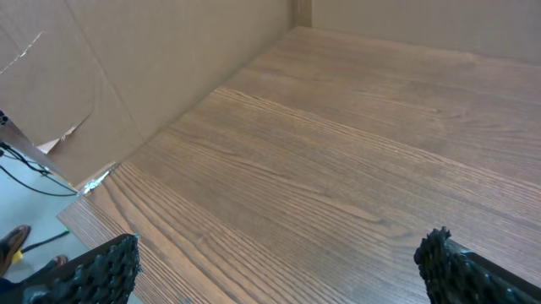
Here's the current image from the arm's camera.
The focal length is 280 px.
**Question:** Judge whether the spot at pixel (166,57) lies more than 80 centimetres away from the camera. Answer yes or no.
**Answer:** No.

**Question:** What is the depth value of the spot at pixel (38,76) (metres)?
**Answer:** 0.379 metres.

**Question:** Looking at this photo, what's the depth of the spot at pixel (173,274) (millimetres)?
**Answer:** 371 millimetres.

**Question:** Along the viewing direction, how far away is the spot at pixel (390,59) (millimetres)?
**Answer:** 676 millimetres.

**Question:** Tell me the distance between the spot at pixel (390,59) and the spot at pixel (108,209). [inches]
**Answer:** 27.1 inches.

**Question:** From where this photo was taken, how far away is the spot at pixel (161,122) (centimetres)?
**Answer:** 58.9 centimetres.

